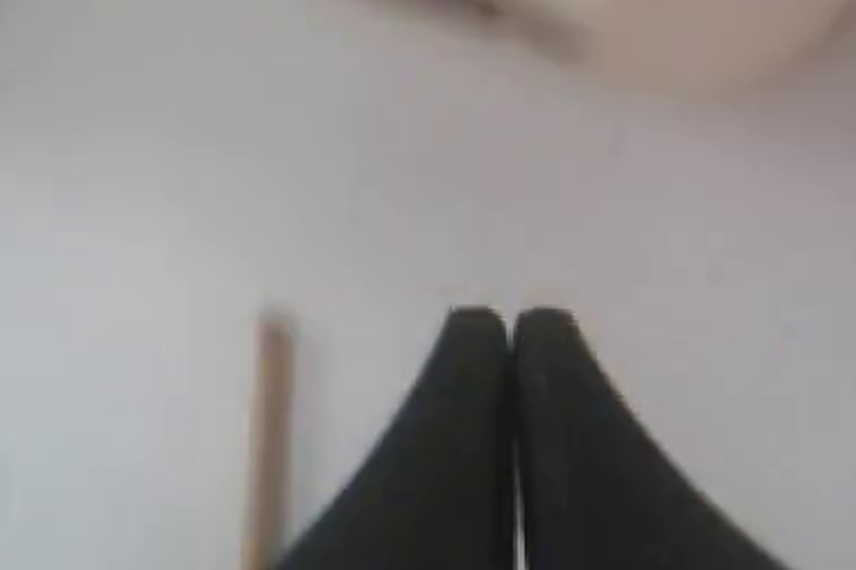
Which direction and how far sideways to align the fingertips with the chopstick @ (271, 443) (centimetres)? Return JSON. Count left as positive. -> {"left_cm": 5.0}
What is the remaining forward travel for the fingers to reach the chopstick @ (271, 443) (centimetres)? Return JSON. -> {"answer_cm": 12.6}
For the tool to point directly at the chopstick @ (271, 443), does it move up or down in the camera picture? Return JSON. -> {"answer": "down"}
